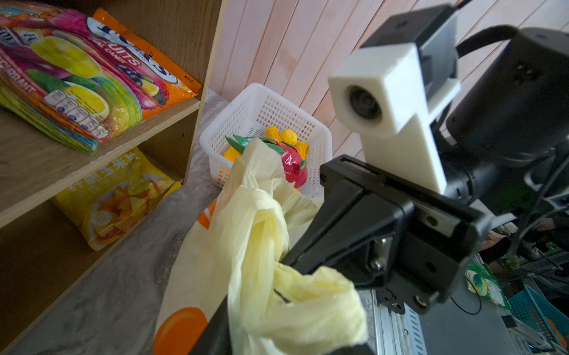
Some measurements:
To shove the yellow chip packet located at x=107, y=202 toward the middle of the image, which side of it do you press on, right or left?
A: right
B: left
B
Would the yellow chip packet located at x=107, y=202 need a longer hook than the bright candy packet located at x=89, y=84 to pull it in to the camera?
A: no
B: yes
B
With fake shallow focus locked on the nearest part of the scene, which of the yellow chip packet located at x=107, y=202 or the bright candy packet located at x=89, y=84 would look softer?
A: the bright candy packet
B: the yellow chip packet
B
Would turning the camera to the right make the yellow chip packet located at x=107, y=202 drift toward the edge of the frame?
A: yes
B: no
A
